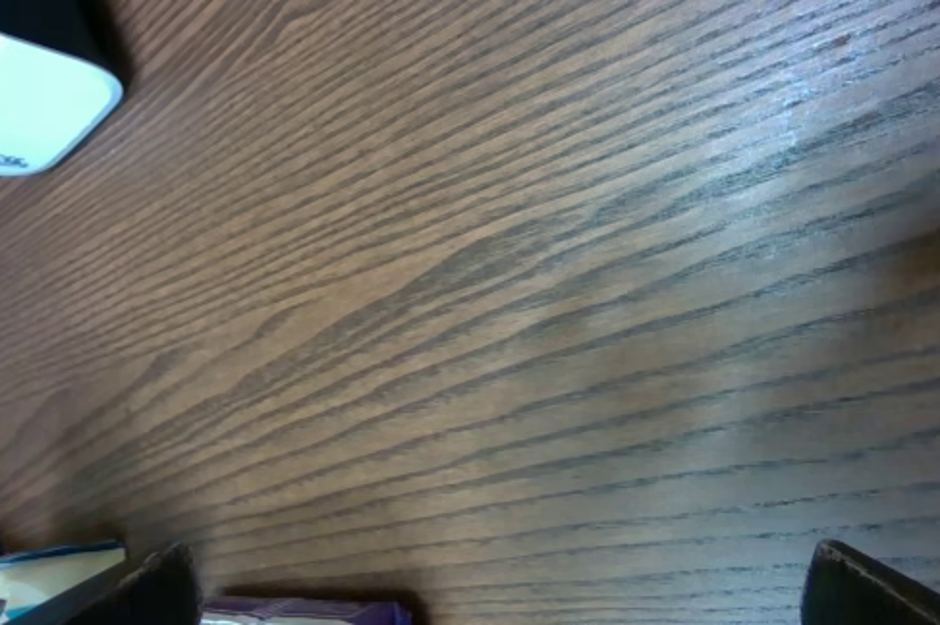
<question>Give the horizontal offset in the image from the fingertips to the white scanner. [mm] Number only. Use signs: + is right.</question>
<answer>-165</answer>
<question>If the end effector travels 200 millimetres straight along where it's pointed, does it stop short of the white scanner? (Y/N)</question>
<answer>N.</answer>
